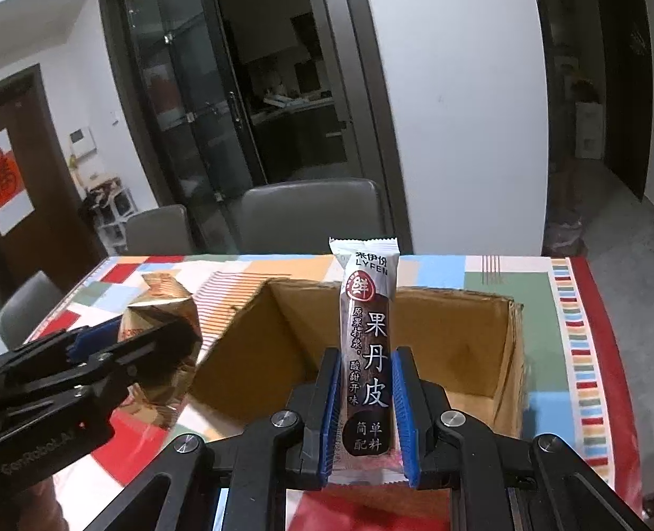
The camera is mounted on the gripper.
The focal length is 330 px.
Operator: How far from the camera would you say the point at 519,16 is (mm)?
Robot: 705 mm
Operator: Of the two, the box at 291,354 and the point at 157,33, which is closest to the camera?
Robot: the box at 291,354
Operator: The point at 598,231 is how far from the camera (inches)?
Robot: 58.2 in
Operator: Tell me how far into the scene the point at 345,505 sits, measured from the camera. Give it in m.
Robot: 0.247 m
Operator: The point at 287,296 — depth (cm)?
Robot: 31.7 cm
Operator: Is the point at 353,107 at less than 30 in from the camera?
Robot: nope
